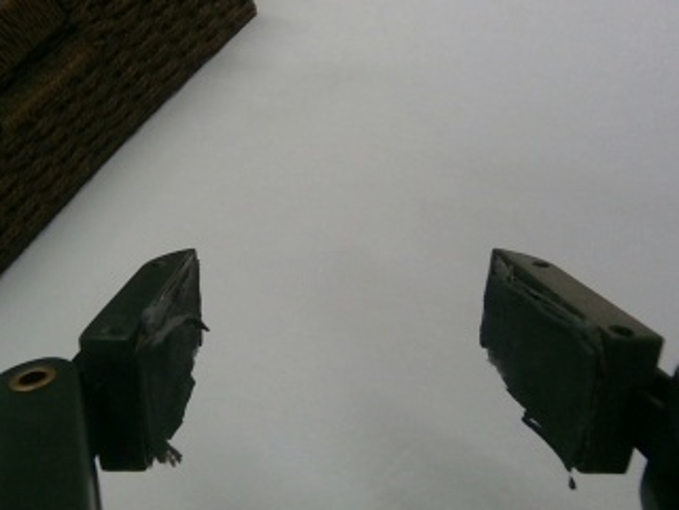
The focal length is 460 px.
<question>Depth-wise, pixel (238,370) or pixel (242,175): which comes first? Tell me briefly.</question>
<answer>Of pixel (238,370) and pixel (242,175), the shallower in depth is pixel (238,370).</answer>
<question>Depth-wise, pixel (41,307) or pixel (427,460): which comes first? Tell me briefly.</question>
<answer>Of pixel (41,307) and pixel (427,460), the shallower in depth is pixel (427,460).</answer>
<question>Depth-wise, pixel (151,256) or pixel (251,81): which comes first? Tell me briefly.</question>
<answer>Of pixel (151,256) and pixel (251,81), the shallower in depth is pixel (151,256).</answer>
<question>Camera distance of pixel (406,219)? In inches, please. Roughly is fine. Tell me briefly.</question>
<answer>The range from the camera to pixel (406,219) is 9 in.</answer>
<question>How far from pixel (238,370) is pixel (242,175)? In inches, please. Roughly is fine. Tell me briefly.</question>
<answer>The distance from pixel (242,175) to pixel (238,370) is 5 in.</answer>
<question>Give me the direct distance from pixel (151,256) to pixel (406,219). In inches, please. Roughly is fine. Tell me briefly.</question>
<answer>The distance separating pixel (151,256) and pixel (406,219) is roughly 6 in.</answer>
<question>Please give distance of pixel (251,81) from pixel (427,460). In inches, please. Roughly is fine. Tell me briefly.</question>
<answer>Pixel (251,81) and pixel (427,460) sit about 11 in from each other.</answer>
